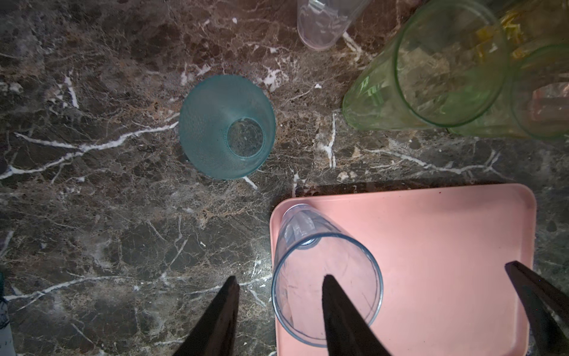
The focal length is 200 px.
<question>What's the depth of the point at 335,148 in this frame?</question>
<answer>28.3 cm</answer>
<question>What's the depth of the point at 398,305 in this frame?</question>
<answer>30.3 cm</answer>
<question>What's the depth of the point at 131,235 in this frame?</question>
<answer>28.4 cm</answer>
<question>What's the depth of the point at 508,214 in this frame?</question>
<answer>29.5 cm</answer>
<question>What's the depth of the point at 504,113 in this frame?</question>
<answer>20.0 cm</answer>
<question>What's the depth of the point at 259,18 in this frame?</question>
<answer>26.5 cm</answer>
